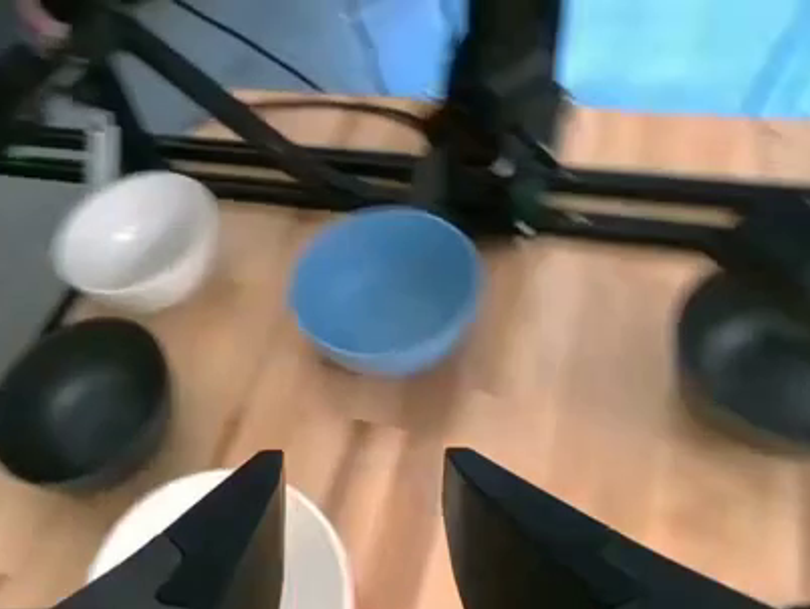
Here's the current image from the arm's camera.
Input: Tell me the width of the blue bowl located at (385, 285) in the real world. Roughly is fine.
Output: roughly 0.15 m
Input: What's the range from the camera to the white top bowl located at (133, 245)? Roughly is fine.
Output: Estimated at 0.66 m.
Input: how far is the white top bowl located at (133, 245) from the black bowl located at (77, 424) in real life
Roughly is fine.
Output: About 0.20 m, straight-line.
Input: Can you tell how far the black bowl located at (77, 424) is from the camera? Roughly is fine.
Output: 0.55 m, roughly.
